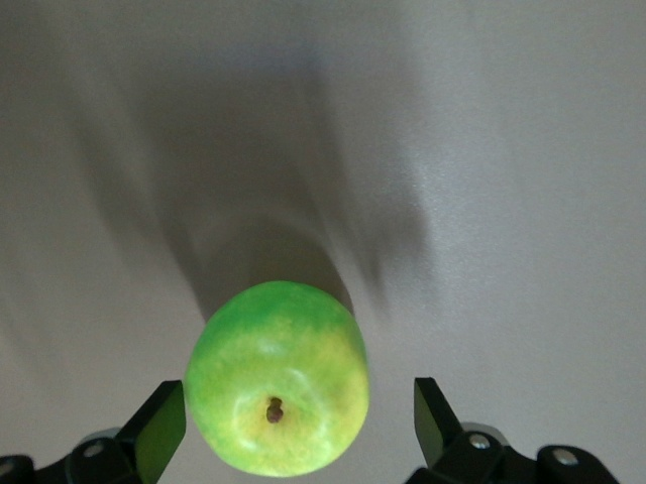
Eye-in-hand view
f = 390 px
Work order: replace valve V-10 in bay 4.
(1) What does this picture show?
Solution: A green apple sits on a plain greyish surface between the two black fingers of a gripper, with soft shadows behind it.
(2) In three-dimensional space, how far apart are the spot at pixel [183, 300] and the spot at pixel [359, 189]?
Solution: Around 10.9 cm, point to point.
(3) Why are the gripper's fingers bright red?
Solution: They aren't red; they're black.
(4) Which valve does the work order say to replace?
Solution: The work order says to replace valve V-10.
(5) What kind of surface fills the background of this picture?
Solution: A plain, smooth greyish surface
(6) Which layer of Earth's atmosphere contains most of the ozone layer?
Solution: Most of the ozone layer is in the stratosphere.
